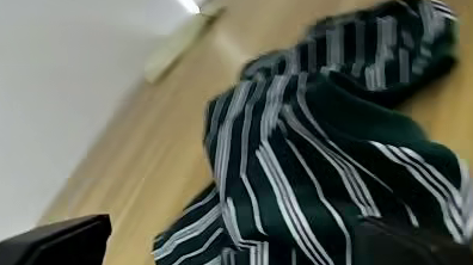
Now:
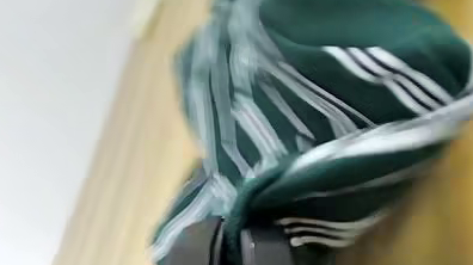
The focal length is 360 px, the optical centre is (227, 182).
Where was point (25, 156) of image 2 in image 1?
[11, 167]
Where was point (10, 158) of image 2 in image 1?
out of view
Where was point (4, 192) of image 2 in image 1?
out of view
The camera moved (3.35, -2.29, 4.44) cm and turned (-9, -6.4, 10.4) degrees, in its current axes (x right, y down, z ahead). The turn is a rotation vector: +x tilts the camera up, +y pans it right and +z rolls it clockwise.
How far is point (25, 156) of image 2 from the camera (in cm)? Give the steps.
Match in image 1: (11, 167)
Lens distortion: small
Without the rotation = (11, 167) rotated by (9, 6.4, -10.4) degrees = (56, 147)
Parallax in x = 56 - 25 = 31 px
Pixels from centre = 56 - 227 = -171 px
Depth = (focal length * move right - pixels from centre * move ahead) / parallax = (360 * 3.35 - (-171) * 4.44) / 31 = (1206 - (-759.24)) / 31 = 1965.24 / 31 = 63.4 cm
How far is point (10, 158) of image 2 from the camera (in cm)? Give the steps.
Match in image 1: out of view, so can't triangulate
Estimated depth ≈ 62.8 cm
